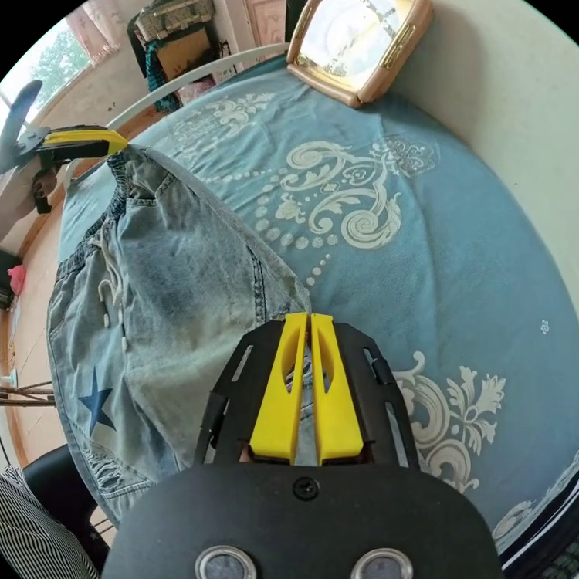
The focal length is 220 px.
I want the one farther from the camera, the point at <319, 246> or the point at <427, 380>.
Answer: The point at <319, 246>.
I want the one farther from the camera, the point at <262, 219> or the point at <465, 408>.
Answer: The point at <262, 219>.
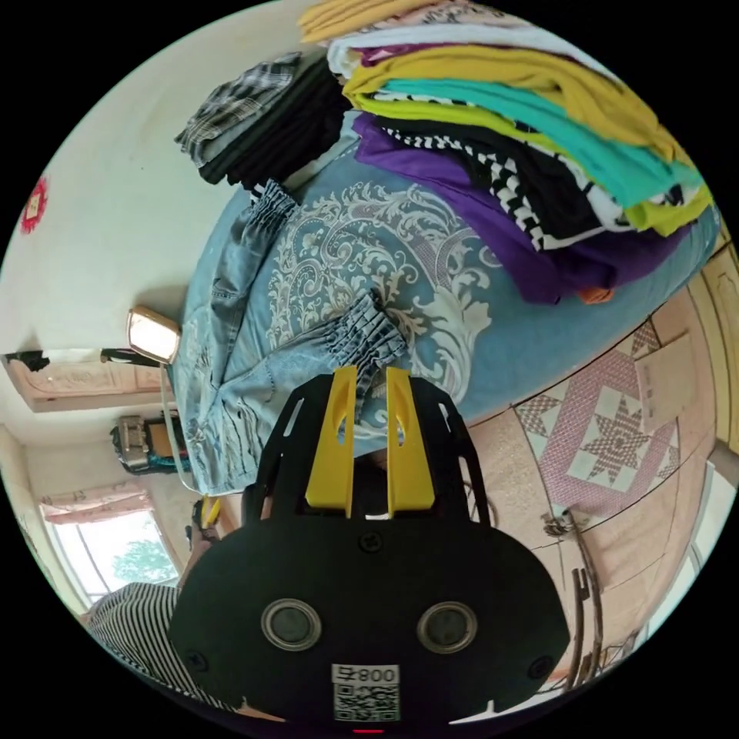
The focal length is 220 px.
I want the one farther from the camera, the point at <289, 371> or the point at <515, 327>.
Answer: The point at <289, 371>.
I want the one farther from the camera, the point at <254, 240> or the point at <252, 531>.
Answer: The point at <254, 240>.
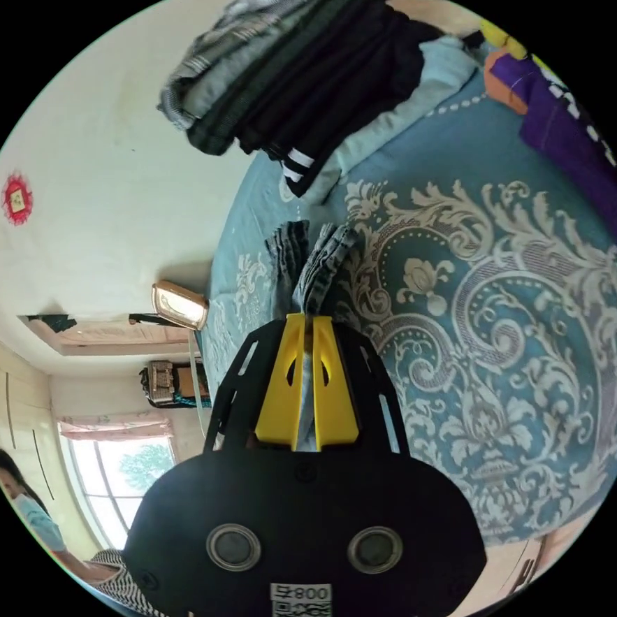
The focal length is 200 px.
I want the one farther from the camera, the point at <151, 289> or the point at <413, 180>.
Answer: The point at <151, 289>.
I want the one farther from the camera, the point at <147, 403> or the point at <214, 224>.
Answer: The point at <147, 403>.
